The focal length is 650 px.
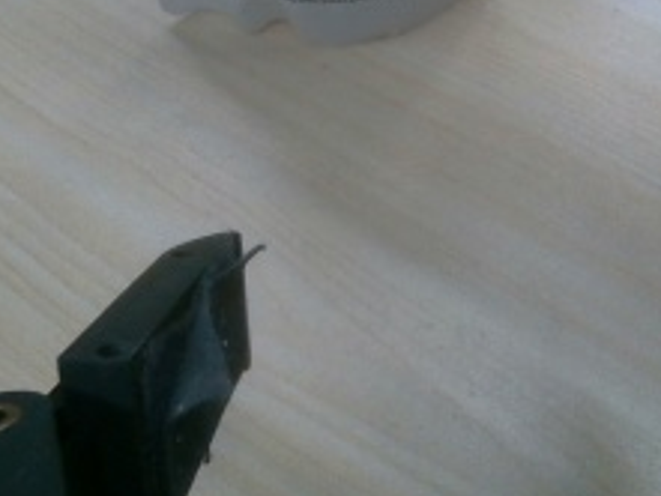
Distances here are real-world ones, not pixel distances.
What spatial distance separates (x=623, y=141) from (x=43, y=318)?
0.137 m

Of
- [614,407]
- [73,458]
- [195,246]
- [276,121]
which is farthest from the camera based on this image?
[276,121]

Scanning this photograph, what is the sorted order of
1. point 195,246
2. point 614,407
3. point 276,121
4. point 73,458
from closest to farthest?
point 73,458
point 195,246
point 614,407
point 276,121

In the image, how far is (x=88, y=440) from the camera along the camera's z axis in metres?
0.067

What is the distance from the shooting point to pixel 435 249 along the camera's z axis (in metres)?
0.141

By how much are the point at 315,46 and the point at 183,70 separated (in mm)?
36

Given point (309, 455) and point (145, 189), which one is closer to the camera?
point (309, 455)

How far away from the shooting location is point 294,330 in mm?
136

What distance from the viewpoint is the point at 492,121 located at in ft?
0.515

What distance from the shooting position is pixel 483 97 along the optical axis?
6.36 inches

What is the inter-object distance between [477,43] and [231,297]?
4.54 inches

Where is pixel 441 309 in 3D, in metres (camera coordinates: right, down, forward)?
(0.023, 0.013, 0.133)

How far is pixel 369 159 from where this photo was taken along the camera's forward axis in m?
0.155

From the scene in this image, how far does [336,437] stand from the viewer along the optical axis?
12.3cm

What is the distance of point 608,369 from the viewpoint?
0.399 ft

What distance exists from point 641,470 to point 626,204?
0.190ft

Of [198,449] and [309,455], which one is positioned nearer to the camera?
[198,449]

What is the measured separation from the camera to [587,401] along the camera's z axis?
0.392ft

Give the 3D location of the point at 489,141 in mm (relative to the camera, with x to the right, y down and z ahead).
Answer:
(39, -26, 154)

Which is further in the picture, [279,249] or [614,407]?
[279,249]

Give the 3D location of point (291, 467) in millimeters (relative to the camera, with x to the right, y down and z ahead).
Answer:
(-7, 40, 122)

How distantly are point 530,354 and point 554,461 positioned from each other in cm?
2.1
